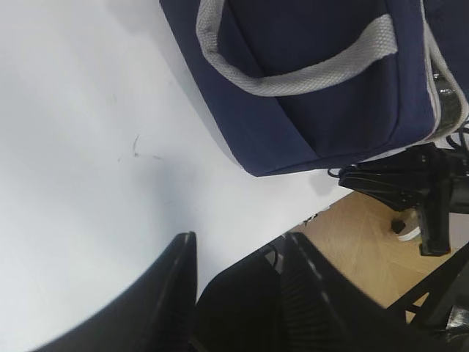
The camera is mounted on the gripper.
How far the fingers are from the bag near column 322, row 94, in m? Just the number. 0.159
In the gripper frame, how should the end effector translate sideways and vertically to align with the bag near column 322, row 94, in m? right: 0.057 and up: 0.028
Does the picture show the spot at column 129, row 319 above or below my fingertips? below
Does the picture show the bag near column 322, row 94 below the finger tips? no
